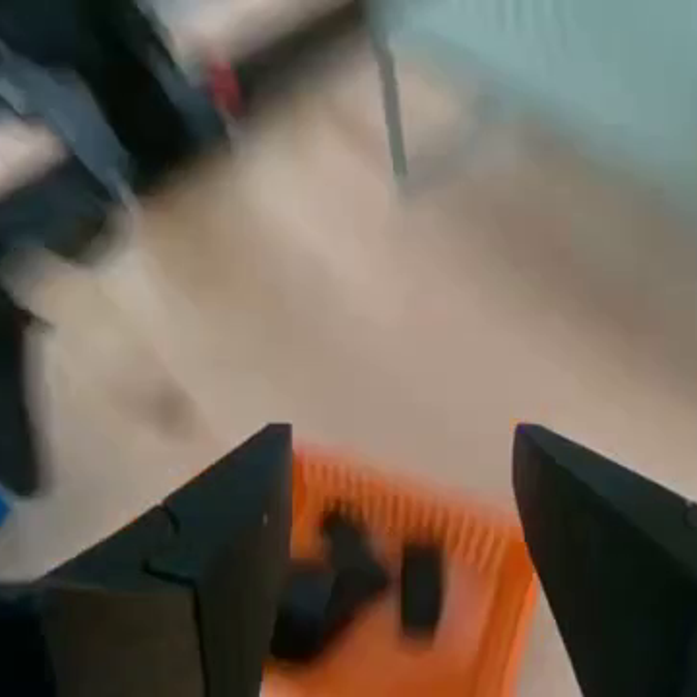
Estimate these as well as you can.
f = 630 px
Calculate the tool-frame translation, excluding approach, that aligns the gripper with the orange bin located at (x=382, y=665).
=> Right: 5 millimeters, down: 212 millimeters.
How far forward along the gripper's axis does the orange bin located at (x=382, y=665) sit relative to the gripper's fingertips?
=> 149 millimeters.
